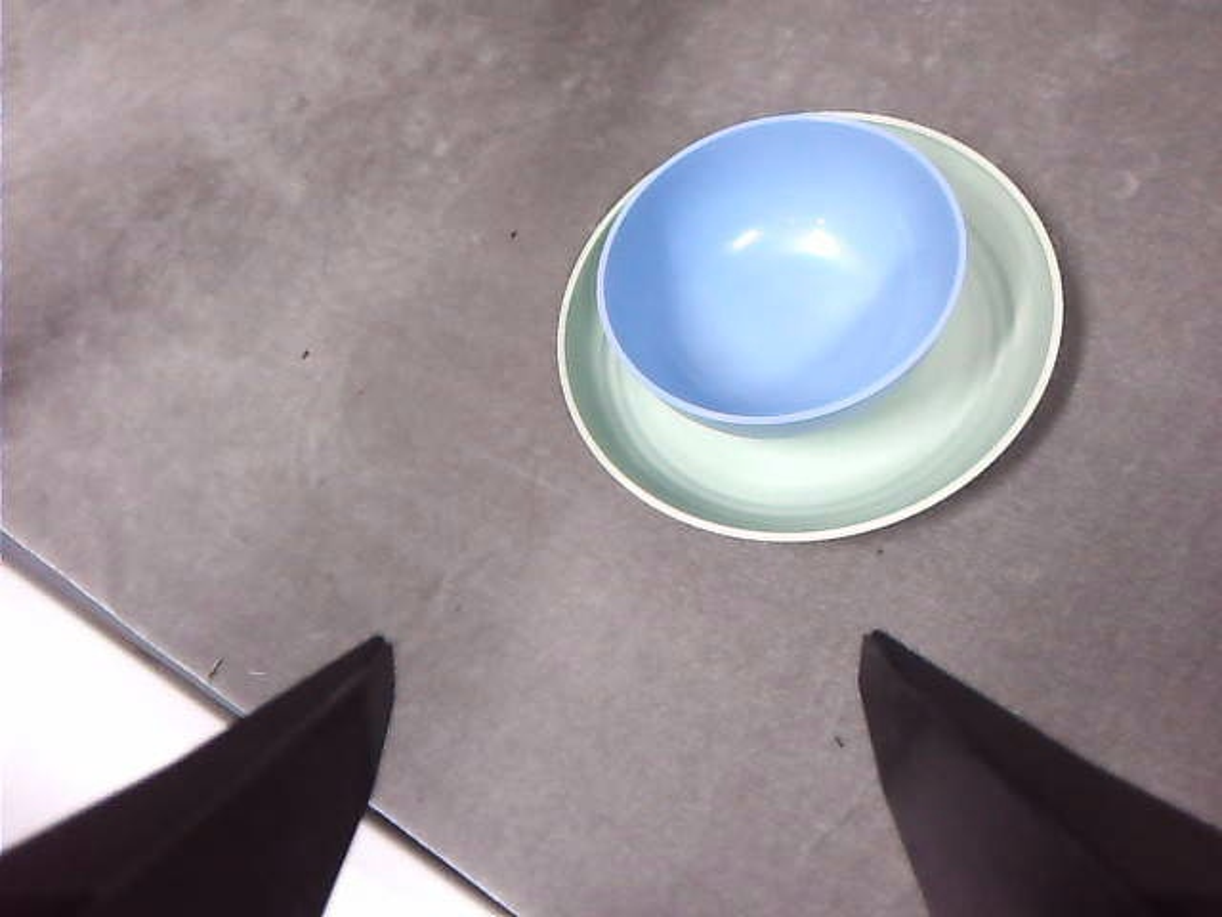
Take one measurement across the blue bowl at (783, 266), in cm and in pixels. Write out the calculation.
Actual size ~ 13.5 cm
Edge pixels: (640, 375), (926, 161)
Size in pixels = sqrt((926 - 640)**2 + (375 - 161)**2) = 357 px
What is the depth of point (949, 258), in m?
0.317
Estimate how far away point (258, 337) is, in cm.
45.4
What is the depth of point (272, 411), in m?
0.431
